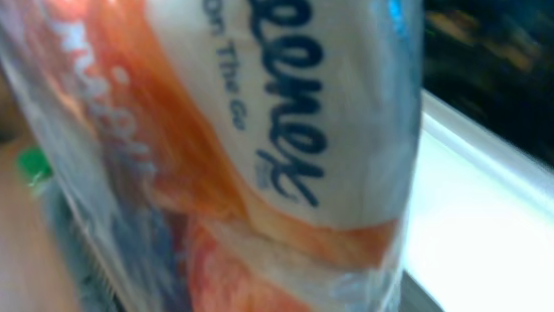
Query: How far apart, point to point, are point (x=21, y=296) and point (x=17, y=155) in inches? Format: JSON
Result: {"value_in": 13.2}
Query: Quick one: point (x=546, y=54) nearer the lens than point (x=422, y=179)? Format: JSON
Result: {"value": false}
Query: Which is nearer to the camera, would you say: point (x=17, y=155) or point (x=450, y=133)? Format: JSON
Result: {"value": "point (x=450, y=133)"}
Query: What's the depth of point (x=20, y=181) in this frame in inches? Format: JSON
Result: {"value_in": 26.1}
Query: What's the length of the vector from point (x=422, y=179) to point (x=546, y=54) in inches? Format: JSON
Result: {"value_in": 33.9}
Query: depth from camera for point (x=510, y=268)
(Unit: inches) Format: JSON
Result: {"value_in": 17.0}
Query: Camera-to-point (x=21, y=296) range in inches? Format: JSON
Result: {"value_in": 20.3}
